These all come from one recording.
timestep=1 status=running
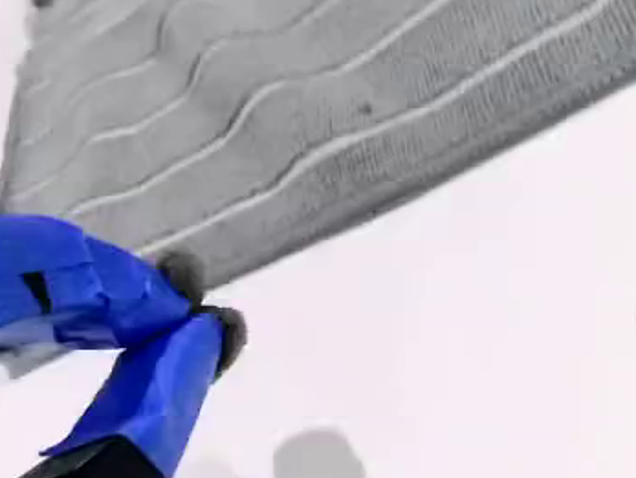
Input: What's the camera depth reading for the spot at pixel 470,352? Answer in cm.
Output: 15.7 centimetres
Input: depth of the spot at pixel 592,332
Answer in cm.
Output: 14.4 centimetres
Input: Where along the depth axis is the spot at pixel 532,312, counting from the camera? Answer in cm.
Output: 15.3 centimetres
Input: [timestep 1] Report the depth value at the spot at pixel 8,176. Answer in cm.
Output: 30.6 centimetres
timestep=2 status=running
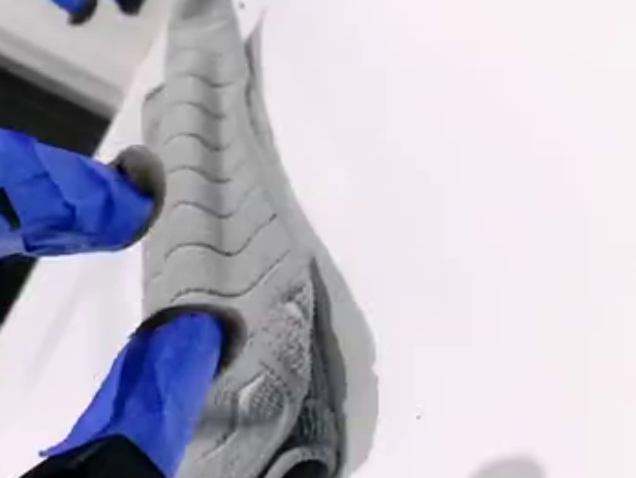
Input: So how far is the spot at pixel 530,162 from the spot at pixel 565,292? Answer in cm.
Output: 3.8 centimetres
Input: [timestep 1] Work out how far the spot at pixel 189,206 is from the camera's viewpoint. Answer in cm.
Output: 22.7 centimetres
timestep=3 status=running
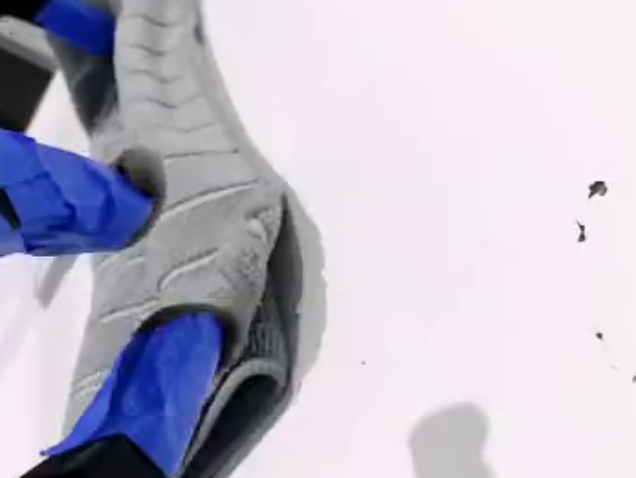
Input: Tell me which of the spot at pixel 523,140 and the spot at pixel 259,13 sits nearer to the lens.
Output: The spot at pixel 523,140
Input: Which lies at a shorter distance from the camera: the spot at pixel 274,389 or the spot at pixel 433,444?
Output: The spot at pixel 433,444
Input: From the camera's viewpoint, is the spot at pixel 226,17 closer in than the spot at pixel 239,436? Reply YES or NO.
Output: NO
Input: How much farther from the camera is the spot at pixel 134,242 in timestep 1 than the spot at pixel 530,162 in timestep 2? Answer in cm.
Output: 3.9 centimetres
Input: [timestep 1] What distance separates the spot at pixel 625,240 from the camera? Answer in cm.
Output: 14.7 centimetres
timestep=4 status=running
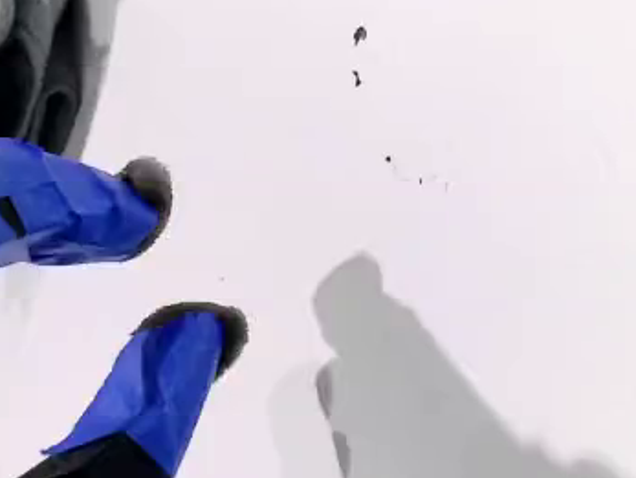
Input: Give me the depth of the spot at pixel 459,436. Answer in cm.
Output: 12.6 centimetres
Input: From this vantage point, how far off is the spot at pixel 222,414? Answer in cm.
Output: 18.4 centimetres
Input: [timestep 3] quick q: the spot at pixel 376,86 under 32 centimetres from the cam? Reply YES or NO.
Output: YES
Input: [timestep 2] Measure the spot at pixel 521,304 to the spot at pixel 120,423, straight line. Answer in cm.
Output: 10.1 centimetres
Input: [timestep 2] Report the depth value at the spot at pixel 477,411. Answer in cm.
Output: 17.8 centimetres
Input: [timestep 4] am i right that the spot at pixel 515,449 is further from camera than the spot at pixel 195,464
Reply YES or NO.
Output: NO
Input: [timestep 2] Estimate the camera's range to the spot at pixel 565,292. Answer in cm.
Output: 17.1 centimetres
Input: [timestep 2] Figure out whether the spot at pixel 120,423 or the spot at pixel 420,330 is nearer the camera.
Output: The spot at pixel 120,423
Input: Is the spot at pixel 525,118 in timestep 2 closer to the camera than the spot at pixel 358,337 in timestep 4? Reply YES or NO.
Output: NO
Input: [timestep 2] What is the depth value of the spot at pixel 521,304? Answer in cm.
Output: 18.0 centimetres
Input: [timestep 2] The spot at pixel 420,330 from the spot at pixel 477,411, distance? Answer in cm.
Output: 3.3 centimetres
